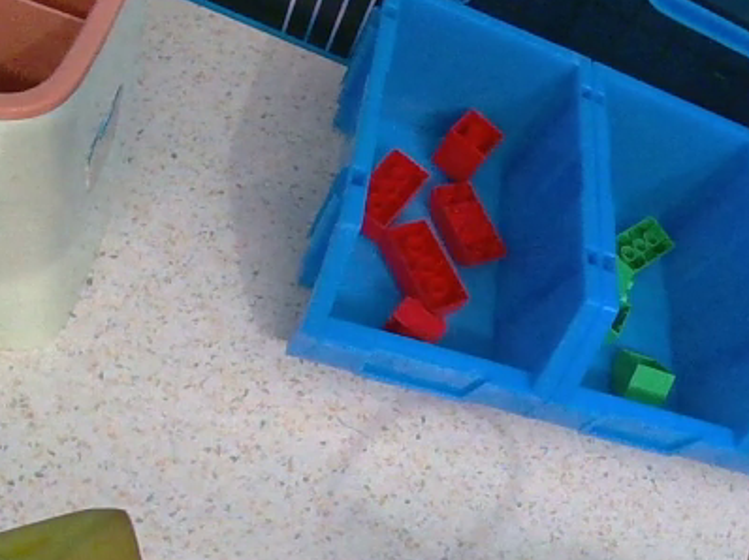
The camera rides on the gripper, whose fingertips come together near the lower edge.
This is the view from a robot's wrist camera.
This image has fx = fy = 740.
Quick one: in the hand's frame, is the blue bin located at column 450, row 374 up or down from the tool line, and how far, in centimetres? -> 17 down
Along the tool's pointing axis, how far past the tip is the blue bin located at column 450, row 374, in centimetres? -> 29
